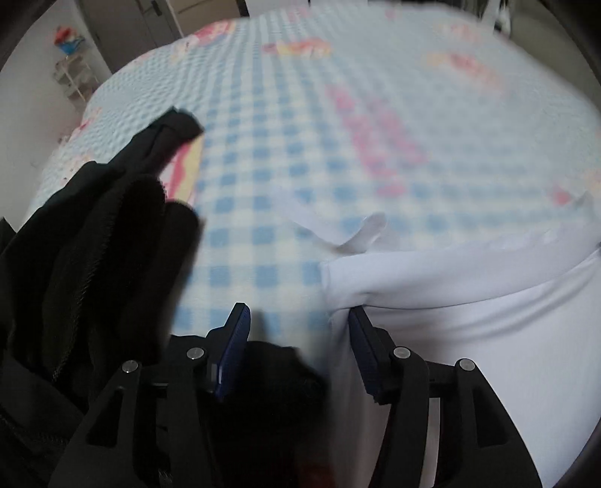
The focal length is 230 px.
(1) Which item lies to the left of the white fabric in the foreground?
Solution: A black garment lies to the left of the white fabric.
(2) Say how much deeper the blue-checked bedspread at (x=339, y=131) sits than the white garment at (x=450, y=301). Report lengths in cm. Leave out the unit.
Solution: 7.6
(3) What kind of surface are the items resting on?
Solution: The items are resting on a surface covered with patterned fabric.
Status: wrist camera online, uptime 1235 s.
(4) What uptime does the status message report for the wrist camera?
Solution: The status message reports an uptime of 1235 s.
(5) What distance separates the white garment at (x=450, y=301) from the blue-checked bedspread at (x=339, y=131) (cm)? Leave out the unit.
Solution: 16.7
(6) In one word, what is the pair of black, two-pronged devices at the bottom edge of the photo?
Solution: Grippers
